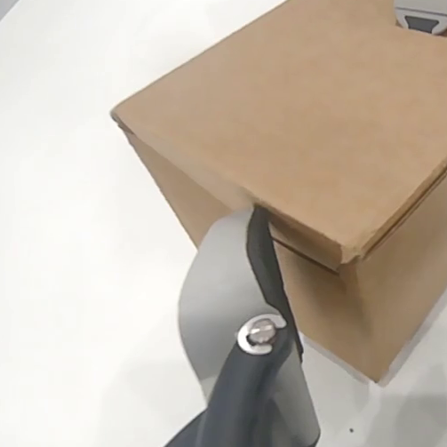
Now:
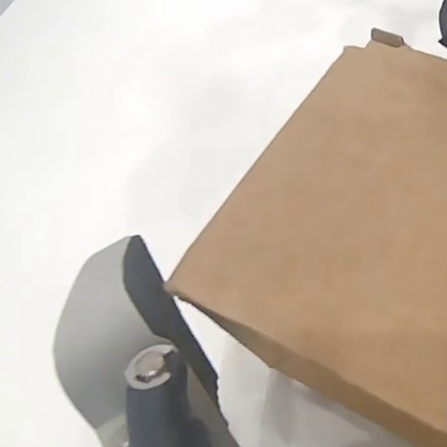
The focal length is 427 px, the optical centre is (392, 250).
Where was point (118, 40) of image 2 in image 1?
[114, 16]
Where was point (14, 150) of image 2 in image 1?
[22, 105]
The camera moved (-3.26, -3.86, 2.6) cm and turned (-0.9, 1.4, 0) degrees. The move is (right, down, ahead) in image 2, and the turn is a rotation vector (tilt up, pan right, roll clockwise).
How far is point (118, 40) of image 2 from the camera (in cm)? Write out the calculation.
Same point in image 1: (114, 16)
Lens distortion: too large to triangulate
Depth by eye ≈ 24.5 cm
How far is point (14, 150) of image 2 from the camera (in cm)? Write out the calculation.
Same point in image 1: (22, 105)
Lens distortion: too large to triangulate
Depth by eye ≈ 20.7 cm
